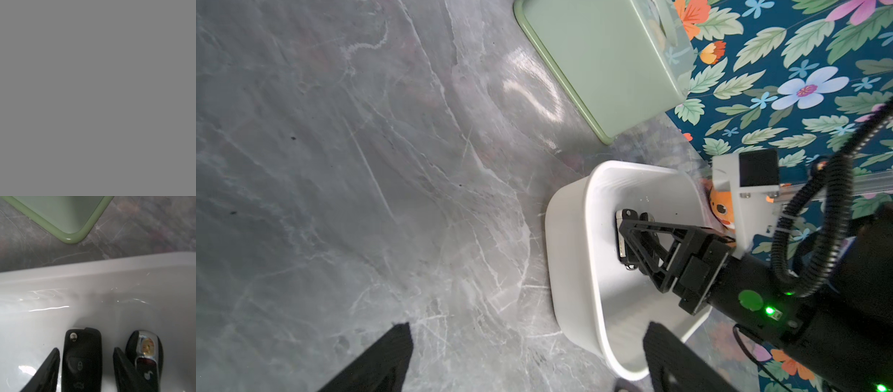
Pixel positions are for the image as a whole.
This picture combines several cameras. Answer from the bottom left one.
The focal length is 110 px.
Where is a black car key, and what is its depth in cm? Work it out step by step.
Position in the image: (82, 358)
Edges: (62, 359), (102, 359)
Size in the image = 102 − 62 = 40 px
Actual size ≈ 3.2 cm
Depth = focal length × actual size ÷ size in the image = 110 × 3.2 ÷ 40 = 8.8 cm
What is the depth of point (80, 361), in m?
0.087
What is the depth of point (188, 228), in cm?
11.3
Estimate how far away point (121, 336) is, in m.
0.105
